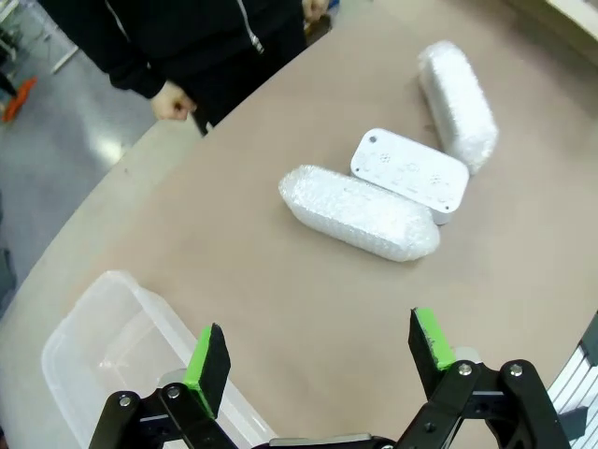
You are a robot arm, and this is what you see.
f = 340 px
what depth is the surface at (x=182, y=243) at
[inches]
17.8 in.

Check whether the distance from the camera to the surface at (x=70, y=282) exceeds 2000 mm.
No.

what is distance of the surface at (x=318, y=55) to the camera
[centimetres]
49.7 cm.

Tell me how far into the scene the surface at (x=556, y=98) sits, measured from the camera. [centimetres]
40.6 cm.

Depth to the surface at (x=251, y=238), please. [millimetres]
436 mm.

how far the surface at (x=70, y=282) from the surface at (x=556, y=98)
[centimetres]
199.8 cm.

